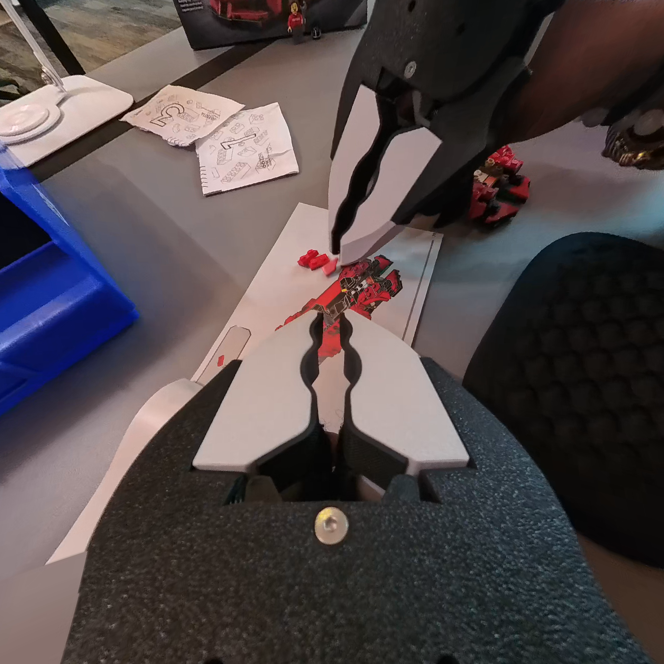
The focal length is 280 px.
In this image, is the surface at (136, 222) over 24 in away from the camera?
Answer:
no
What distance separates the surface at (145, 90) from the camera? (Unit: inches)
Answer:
I'd say 15 in.
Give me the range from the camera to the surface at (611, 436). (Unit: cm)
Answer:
About 13 cm from the camera.
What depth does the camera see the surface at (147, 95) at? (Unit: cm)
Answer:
The depth is 37 cm.
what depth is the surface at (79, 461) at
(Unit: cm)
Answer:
It's roughly 16 cm from the lens.
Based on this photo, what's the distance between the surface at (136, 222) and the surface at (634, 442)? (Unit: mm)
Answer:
It comes to 377 mm.
